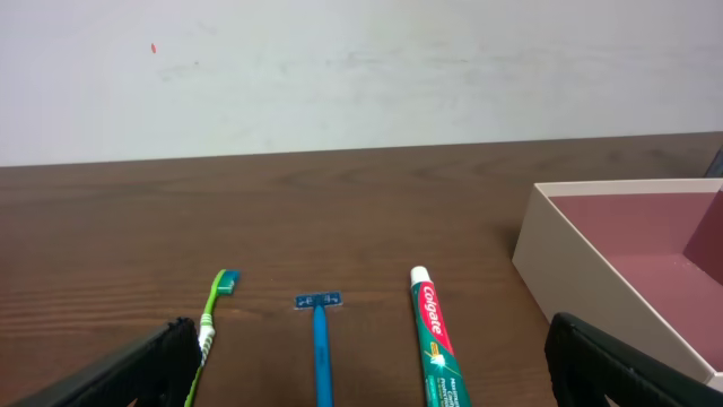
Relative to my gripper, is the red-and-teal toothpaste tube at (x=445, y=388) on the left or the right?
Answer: right
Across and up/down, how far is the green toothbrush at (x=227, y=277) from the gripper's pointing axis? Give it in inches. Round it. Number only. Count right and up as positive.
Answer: (-5, -6)
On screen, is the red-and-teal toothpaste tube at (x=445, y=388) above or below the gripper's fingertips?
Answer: below
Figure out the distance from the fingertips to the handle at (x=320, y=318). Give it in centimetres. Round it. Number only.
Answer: 21
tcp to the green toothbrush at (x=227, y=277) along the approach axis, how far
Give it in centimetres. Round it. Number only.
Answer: 21
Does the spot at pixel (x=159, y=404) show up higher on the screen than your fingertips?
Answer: no
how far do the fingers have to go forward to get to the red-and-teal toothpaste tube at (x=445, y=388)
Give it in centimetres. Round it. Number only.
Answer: 10
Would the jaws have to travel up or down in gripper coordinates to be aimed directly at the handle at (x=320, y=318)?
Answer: down
